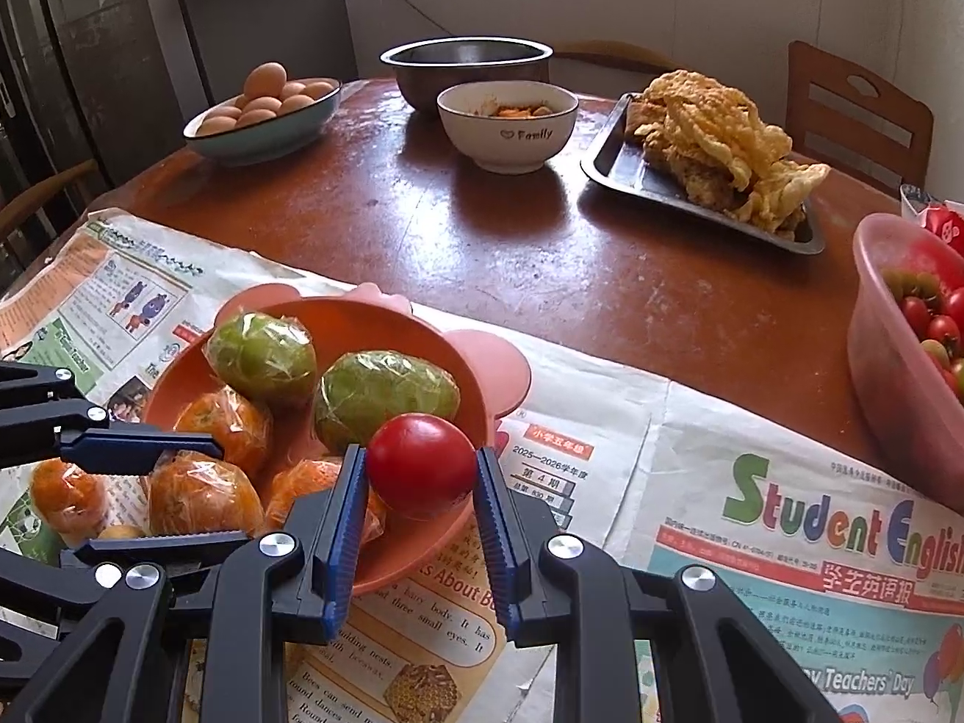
How wide does the red tomato measure?
2.9 centimetres
Give the depth of the red tomato relative to the camera.
10.8 centimetres
